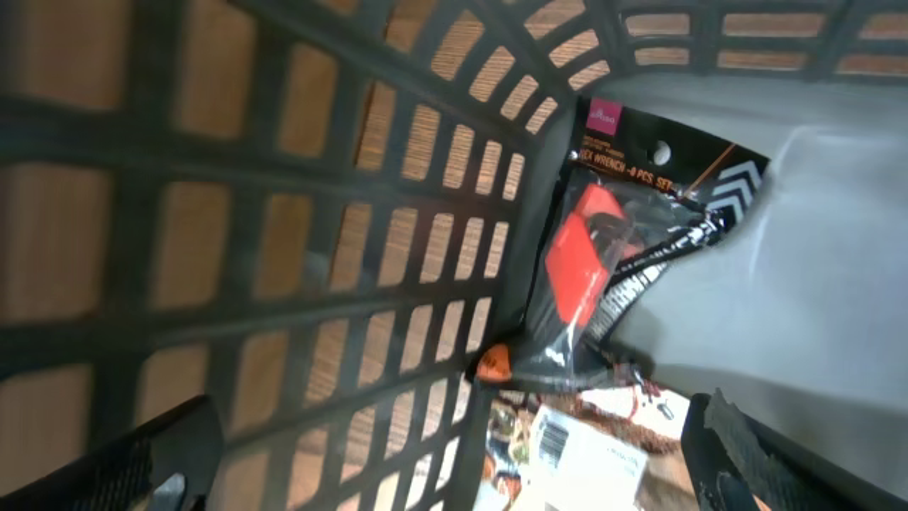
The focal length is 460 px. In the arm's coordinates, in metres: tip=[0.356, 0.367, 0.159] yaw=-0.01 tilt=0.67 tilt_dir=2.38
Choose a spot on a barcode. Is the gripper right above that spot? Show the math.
Barcode: pixel (554, 439)
Going straight down, the gripper lands at: (582, 338)
Gap right in the picture: about -0.016 m
Gap up in the picture: about -0.051 m
Picture right, in the arm's axes = (cos(yaw), sin(yaw)) = (cos(-0.01), sin(-0.01)) = (1.000, -0.010)
Picture up, in the arm's axes = (-sin(yaw), cos(yaw)) = (0.010, 1.000)
Move = gap right * picture right + gap up * picture up = -0.016 * (1.000, -0.010) + (-0.051) * (0.010, 1.000) = (-0.017, -0.051) m
Target = tip + move = (0.356, 0.367) + (-0.017, -0.051) = (0.339, 0.316) m
Distance to move = sqrt((-0.017)^2 + (-0.051)^2) = 0.054 m
Lined up (within 0.02 m)? 0.054 >= 0.02, so no
